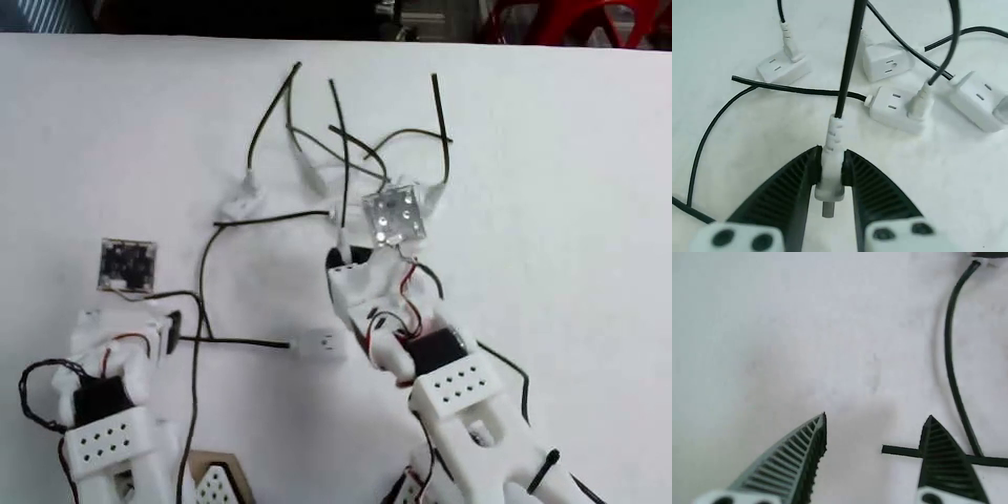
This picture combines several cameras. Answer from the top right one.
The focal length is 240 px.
Operator: Which one is deeper in the image, the spot at (876, 99) or the white plug seen at (829, 180)?
Robot: The spot at (876, 99)
Operator: Which one is deeper in the image, the spot at (892, 90) or the spot at (906, 21)?
Robot: The spot at (906, 21)
Operator: Which one is deeper in the image, the spot at (702, 199) or the spot at (932, 237)?
Robot: The spot at (702, 199)
Operator: Which one is deeper in the image, the spot at (710, 18) or the spot at (863, 61)?
Robot: The spot at (710, 18)
